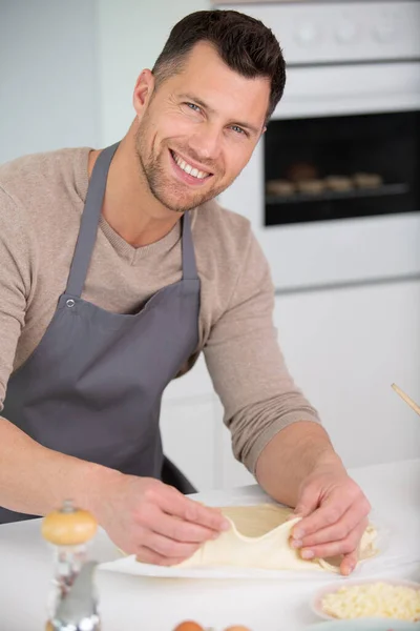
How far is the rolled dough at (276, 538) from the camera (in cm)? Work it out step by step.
Endpoints: (202, 545), (376, 550)
Real size ≈ 17.5 cm
Size in the image = sqrt((376 - 202)^2 + (550 - 545)^2) = 174 px
Focal length ≈ 1550 px
Depth = focal length * real size / size in the image = 1550 * 17.5 / 174 = 155.9 cm
